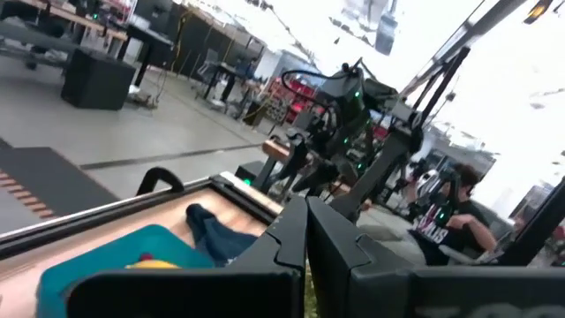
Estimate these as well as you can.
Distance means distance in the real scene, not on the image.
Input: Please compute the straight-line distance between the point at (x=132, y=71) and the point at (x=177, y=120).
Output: Roughly 3.6 feet.
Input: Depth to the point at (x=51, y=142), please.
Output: Roughly 7.5 feet.
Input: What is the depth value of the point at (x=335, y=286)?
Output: Roughly 0.2 feet.
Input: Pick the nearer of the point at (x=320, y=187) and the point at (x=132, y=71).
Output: The point at (x=320, y=187).
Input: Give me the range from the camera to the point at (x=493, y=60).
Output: Roughly 12.5 feet.
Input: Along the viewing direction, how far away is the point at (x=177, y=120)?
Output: Roughly 14.8 feet.
